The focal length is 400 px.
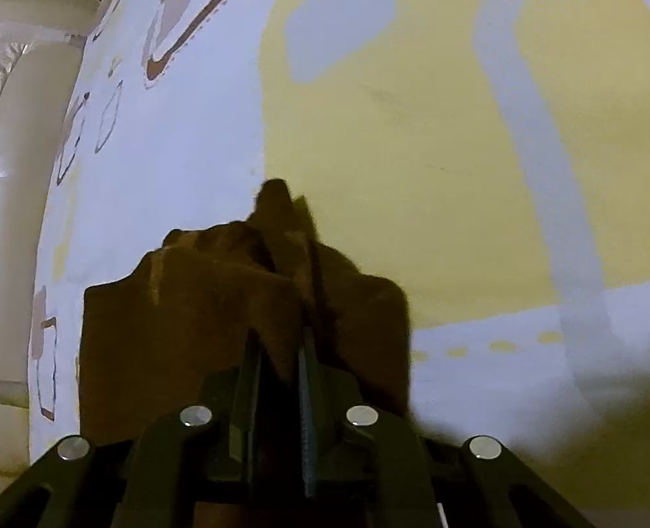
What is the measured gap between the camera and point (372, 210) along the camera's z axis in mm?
135

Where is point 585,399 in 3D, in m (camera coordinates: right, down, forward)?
(0.065, 0.034, 0.078)

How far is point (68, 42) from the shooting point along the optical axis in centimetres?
104.7

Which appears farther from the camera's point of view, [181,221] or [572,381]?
[181,221]

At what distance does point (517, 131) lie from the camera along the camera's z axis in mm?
100

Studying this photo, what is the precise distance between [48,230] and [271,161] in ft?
2.996

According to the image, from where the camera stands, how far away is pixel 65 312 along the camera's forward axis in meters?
0.531

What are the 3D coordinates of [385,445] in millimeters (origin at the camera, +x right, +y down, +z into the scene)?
(13, 36, 73)

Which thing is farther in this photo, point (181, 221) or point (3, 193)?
point (3, 193)

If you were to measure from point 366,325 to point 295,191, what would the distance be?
7.2 cm

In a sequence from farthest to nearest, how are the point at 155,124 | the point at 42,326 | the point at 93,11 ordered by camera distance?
the point at 93,11, the point at 42,326, the point at 155,124

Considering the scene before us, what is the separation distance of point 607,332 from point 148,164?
337 millimetres

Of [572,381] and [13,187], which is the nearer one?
[572,381]

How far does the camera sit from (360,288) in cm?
12.6

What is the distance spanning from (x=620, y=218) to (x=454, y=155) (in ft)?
0.180

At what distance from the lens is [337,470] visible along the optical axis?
0.230ft

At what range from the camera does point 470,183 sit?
110mm

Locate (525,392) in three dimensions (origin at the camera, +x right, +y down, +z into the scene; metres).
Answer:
(0.053, 0.034, 0.090)

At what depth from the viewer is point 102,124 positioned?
514 mm

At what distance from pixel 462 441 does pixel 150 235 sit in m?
0.257

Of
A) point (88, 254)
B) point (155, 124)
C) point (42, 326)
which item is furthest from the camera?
point (42, 326)

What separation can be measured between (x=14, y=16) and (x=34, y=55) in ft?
0.772

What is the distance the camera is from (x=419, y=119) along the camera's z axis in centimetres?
12.5
